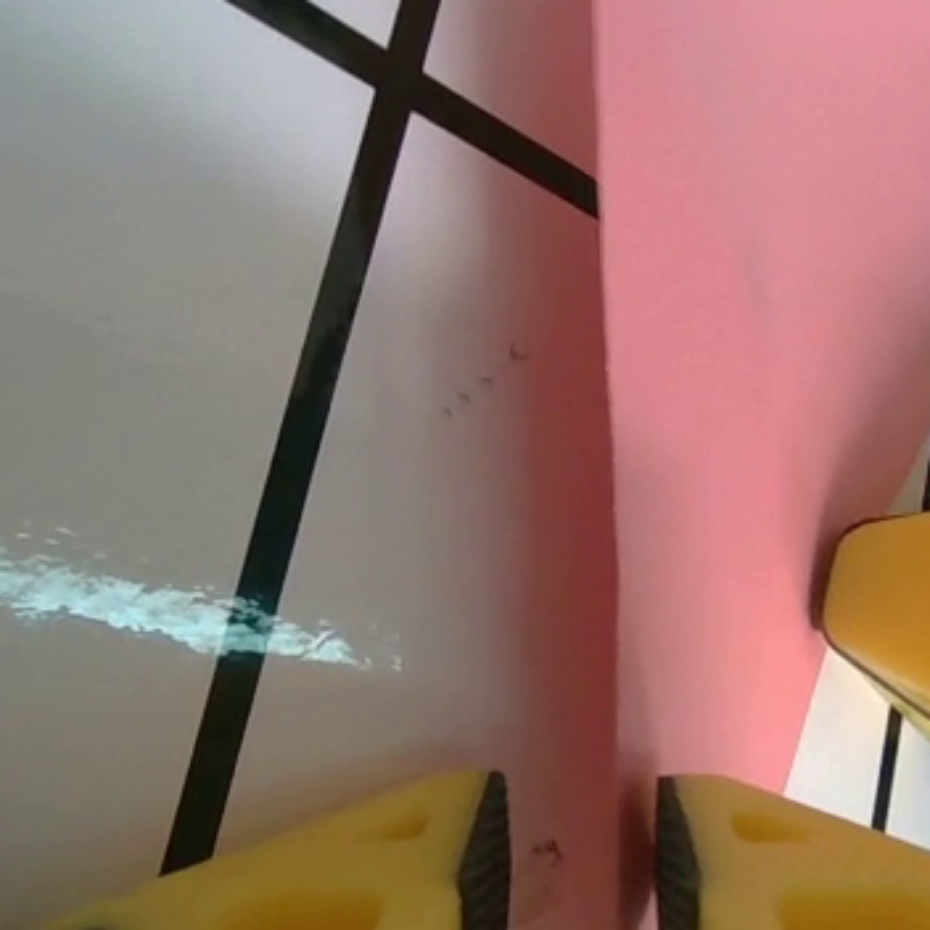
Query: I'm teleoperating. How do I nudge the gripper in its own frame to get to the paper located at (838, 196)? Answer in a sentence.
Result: Your fingertips get to the paper located at (838, 196) if you move the hand 34 mm right, 40 mm up and 69 mm forward.
